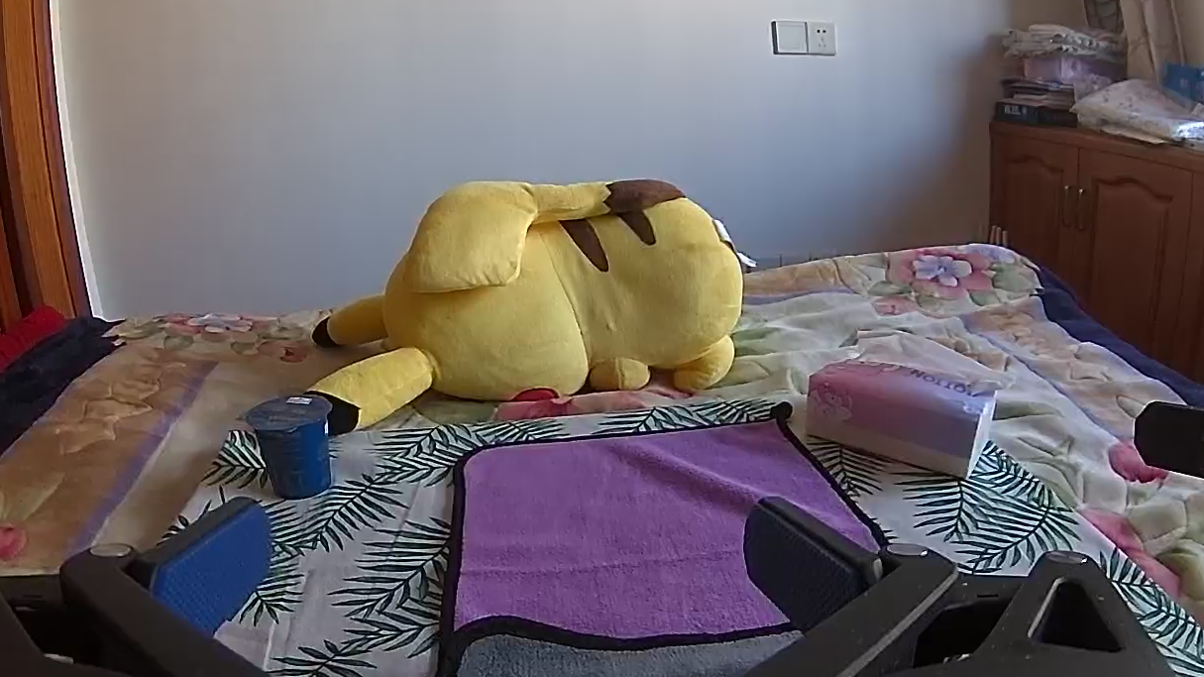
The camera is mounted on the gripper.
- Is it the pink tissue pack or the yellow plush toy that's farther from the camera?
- the yellow plush toy
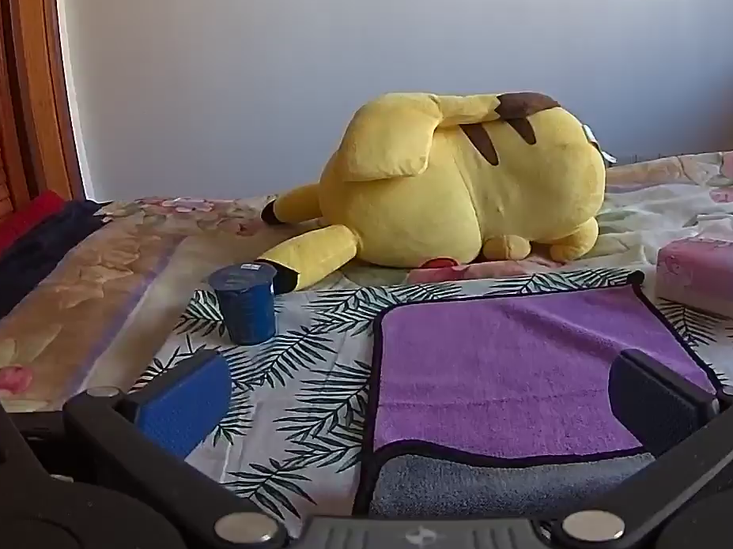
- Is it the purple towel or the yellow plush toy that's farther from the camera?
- the yellow plush toy
